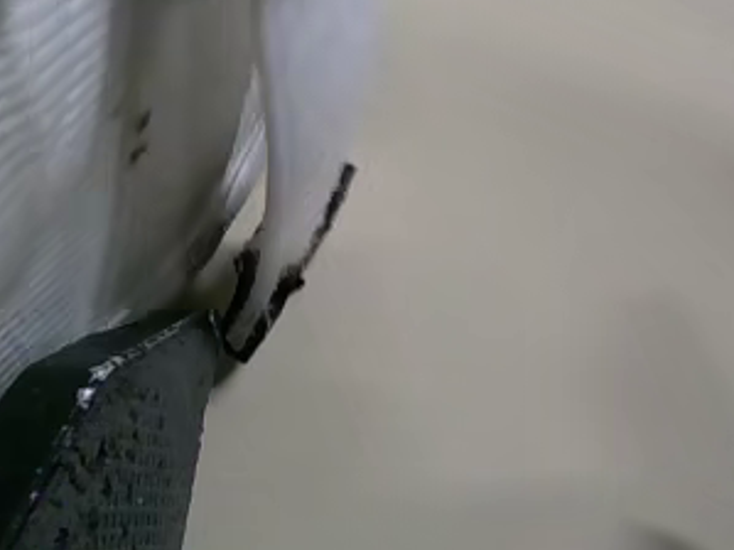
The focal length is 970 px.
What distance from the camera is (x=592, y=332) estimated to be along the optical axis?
0.126m

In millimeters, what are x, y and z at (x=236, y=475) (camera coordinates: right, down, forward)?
(-13, 20, 99)

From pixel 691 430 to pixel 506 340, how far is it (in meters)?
0.026

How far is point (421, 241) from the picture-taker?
12.8 centimetres

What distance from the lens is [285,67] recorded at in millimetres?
80

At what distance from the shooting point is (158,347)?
0.083 meters

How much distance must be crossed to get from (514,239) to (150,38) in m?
0.068

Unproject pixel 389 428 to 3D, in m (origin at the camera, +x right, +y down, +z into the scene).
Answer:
(0.003, 0.017, 0.108)

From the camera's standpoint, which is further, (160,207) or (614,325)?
(614,325)

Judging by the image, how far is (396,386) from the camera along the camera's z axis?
0.112 meters

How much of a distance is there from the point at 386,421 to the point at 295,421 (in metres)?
0.010

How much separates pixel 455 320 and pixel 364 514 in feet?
0.099

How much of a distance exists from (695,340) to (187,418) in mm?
74

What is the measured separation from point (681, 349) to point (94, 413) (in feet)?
0.282

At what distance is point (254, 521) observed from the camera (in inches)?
3.82

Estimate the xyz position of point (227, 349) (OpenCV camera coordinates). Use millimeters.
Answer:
(-15, 8, 107)

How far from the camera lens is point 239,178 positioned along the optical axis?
11.3 centimetres

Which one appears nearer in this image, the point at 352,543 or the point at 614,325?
the point at 352,543

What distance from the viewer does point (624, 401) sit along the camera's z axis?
120 millimetres

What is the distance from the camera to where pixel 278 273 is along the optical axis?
10.4 cm
